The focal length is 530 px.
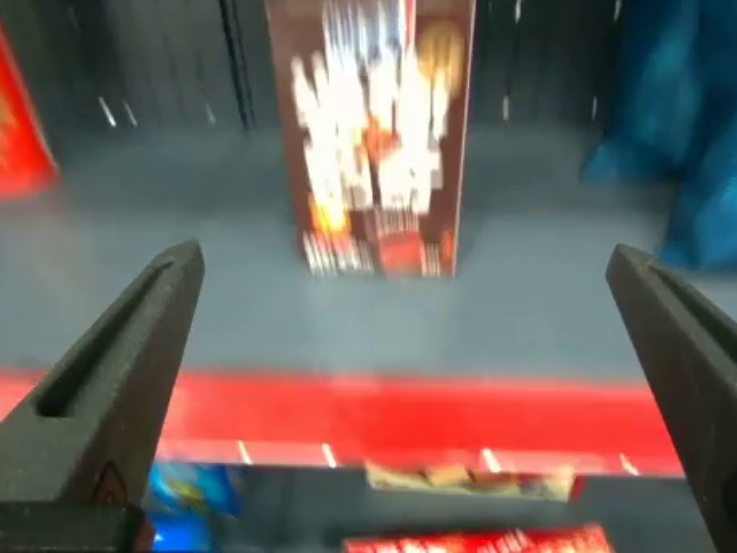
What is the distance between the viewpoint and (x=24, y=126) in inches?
15.57

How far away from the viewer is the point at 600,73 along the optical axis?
428 millimetres

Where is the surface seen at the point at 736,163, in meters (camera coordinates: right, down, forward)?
(0.196, -0.060, 0.277)

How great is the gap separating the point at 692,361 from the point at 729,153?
25.0 centimetres

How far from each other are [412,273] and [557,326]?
8.4 cm

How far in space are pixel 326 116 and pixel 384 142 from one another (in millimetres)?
31

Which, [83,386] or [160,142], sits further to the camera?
[160,142]

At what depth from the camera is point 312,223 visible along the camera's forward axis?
29.1 cm

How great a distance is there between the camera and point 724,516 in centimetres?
8.1

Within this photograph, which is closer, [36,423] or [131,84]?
[36,423]

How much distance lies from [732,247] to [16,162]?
488mm

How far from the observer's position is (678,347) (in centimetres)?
9.4

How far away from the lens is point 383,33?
9.04 inches

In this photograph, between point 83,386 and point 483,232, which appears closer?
point 83,386

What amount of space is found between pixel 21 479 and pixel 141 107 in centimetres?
48.0

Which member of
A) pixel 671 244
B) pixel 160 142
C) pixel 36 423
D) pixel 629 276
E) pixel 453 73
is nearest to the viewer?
pixel 36 423

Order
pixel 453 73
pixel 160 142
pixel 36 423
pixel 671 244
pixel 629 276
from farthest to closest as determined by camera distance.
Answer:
1. pixel 160 142
2. pixel 671 244
3. pixel 453 73
4. pixel 629 276
5. pixel 36 423

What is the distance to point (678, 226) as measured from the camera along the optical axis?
311 mm

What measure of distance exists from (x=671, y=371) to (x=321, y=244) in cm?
22.1

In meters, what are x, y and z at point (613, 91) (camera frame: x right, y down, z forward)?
(0.193, -0.146, 0.410)

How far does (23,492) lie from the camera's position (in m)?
0.064

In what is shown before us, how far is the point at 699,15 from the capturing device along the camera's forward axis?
0.320 metres

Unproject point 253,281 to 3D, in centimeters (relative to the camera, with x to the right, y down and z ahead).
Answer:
(-6.7, 0.3, 31.2)
